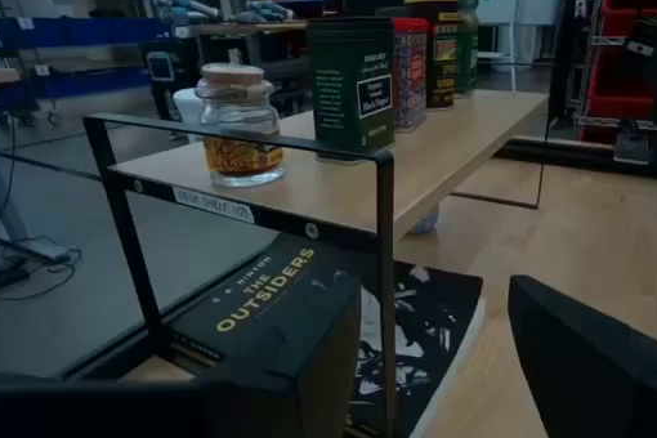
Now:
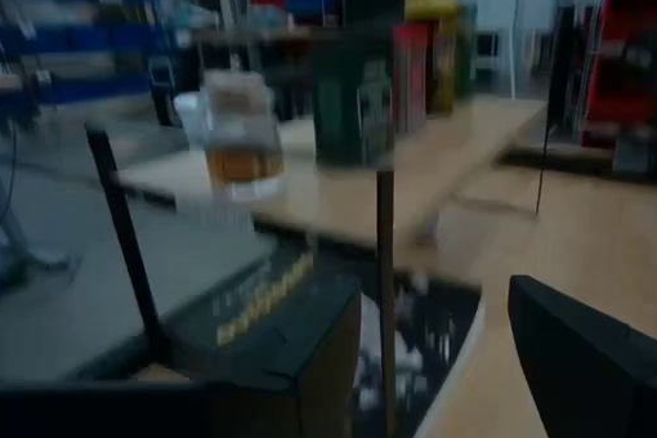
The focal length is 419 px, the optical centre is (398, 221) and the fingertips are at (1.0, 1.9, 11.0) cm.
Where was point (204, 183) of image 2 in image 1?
[203, 177]
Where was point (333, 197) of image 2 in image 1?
[333, 190]
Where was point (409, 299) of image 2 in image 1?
[409, 292]
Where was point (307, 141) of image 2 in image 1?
[307, 134]
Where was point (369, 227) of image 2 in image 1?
[369, 219]
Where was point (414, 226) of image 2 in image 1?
[414, 219]
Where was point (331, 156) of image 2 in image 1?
[331, 149]
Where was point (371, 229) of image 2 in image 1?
[371, 222]
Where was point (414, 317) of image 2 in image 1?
[414, 311]
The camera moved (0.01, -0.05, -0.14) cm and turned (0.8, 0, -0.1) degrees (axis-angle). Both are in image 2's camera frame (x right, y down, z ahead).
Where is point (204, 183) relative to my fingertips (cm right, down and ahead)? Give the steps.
Same point in image 1: (203, 177)
Lens distortion: small
Without the rotation = (203, 177) rotated by (-0.8, 0, 0.1) degrees = (203, 183)
Disparity in x = 203 − 204 = -1 px, too small to triangulate
Depth ≈ 23.7 cm
Right of the camera = (x − centre x) × depth / focal length = (204 − 398) × 23.7 / 419 = -11.0 cm
Down from the camera = (y − centre y) × depth / focal length = (183 − 221) × 23.7 / 419 = -2.1 cm
Offset = (right, down, depth) − fingertips = (-11.0, -2.1, 23.7) − (1.0, 1.9, 11.0) = (-12.0, -4.0, 12.7) cm
If I closed now, would that point be between the fingertips? no
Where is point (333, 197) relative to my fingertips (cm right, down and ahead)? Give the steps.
Same point in image 1: (333, 190)
Lens distortion: small
Without the rotation = (333, 190) rotated by (-0.8, 0, 0.1) degrees = (333, 196)
Disparity in y = 196 − 197 = -1 px, too small to triangulate
Depth ≈ 21.7 cm
Right of the camera = (x − centre x) × depth / focal length = (333 − 398) × 21.7 / 419 = -3.4 cm
Down from the camera = (y − centre y) × depth / focal length = (197 − 221) × 21.7 / 419 = -1.2 cm
Offset = (right, down, depth) − fingertips = (-3.4, -1.2, 21.7) − (1.0, 1.9, 11.0) = (-4.4, -3.1, 10.7) cm
If I closed now, would that point be between the fingertips? no
